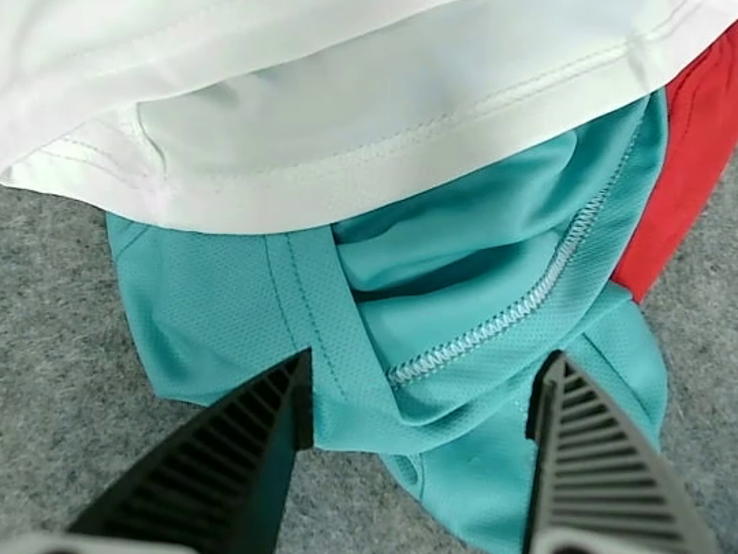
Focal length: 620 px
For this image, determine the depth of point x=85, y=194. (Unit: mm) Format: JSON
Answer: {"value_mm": 164}
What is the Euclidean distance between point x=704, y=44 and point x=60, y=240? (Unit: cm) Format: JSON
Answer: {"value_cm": 20.4}
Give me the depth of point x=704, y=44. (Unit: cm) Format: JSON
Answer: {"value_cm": 19.7}
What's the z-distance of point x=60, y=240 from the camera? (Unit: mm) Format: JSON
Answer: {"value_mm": 179}
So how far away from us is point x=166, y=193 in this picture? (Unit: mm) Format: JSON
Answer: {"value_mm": 154}
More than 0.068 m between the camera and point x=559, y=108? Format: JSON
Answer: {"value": true}
